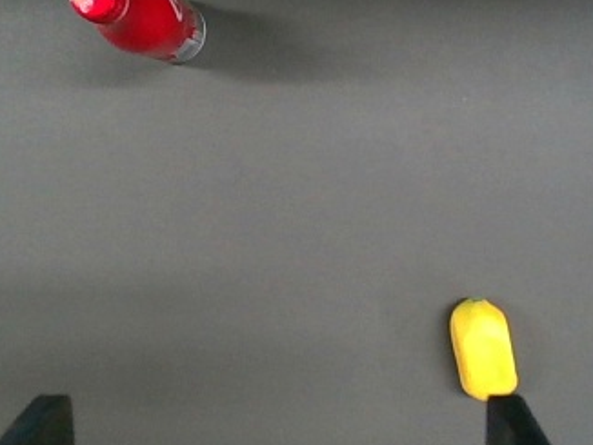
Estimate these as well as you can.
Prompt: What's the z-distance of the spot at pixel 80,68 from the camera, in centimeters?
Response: 59.6 centimeters from the camera.

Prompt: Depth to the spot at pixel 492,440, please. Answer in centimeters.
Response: 14.3 centimeters or so.

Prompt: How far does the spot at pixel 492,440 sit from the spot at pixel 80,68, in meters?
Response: I'd say 0.530 meters.

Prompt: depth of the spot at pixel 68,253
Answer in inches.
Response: Approximately 24.6 inches.

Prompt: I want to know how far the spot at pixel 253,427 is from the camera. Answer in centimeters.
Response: Around 65.1 centimeters.

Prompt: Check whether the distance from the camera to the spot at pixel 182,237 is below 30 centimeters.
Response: no

